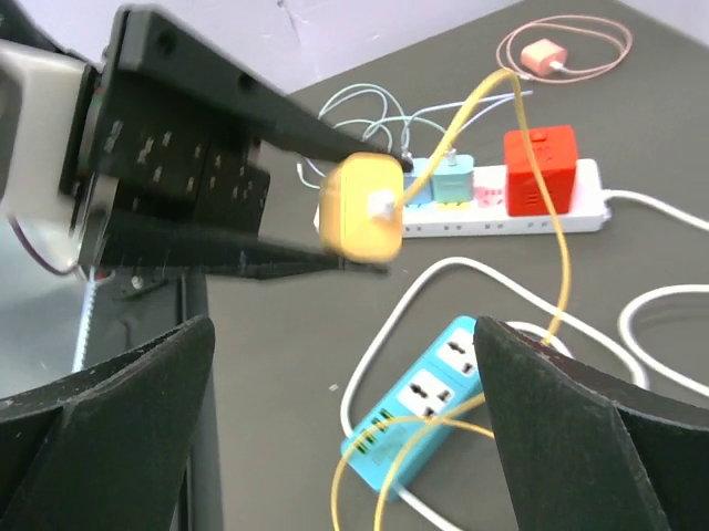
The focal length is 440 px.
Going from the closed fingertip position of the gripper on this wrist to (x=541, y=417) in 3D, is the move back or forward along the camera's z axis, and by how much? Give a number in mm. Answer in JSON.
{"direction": "back", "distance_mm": 50}

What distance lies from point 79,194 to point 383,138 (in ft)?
1.618

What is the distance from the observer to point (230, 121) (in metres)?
0.177

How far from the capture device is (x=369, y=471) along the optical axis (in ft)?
1.046

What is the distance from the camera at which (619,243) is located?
417 millimetres

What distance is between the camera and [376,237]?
18.3 cm

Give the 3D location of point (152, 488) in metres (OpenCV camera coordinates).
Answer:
(-0.048, 0.053, 0.103)

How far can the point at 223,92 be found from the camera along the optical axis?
165mm

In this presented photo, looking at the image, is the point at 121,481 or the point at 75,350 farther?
the point at 75,350

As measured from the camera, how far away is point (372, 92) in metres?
0.685

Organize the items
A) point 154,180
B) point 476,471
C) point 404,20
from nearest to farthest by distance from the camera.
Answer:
point 154,180, point 476,471, point 404,20

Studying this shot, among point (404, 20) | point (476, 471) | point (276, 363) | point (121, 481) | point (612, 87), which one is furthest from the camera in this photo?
point (404, 20)

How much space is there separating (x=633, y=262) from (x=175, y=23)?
0.418 meters

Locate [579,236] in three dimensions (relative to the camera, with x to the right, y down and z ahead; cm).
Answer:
(22.7, -3.3, 43.3)

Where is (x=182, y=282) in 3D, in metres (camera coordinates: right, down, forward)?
(-0.219, 0.017, 0.552)

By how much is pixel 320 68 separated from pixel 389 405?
26.45 inches

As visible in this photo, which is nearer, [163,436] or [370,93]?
[163,436]

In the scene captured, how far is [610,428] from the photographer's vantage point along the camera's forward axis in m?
0.073

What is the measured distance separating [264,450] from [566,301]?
1.006 ft

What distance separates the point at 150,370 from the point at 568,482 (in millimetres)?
94

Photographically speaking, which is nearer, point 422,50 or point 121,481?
point 121,481

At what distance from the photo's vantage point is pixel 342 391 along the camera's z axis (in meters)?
0.401

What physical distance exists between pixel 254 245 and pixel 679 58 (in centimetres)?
64.4

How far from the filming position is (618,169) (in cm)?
47.0

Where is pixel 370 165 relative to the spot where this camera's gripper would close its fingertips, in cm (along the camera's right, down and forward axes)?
(1.1, -6.4, 3.2)

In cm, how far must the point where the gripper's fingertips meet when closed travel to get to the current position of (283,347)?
31.2

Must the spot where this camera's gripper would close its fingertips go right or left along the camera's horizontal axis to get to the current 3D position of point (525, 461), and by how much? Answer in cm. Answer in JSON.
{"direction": "right", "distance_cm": 4.6}
